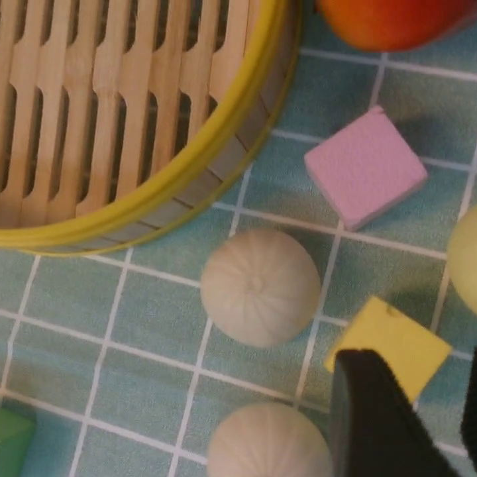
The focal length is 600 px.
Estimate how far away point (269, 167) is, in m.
0.29
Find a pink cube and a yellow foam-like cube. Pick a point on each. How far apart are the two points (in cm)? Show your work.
Pink cube: at (367, 171), depth ≈ 24.1 cm
Yellow foam-like cube: at (381, 332), depth ≈ 23.5 cm
Difference across the image ≈ 6.4 cm
Depth difference = 24.1 − 23.5 = 0.6 cm
Distance = √(difference across the image² + depth difference²) = √(6.4² + 0.6²) = 6.4 cm
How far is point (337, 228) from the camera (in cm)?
27.6
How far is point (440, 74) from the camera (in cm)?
27.0
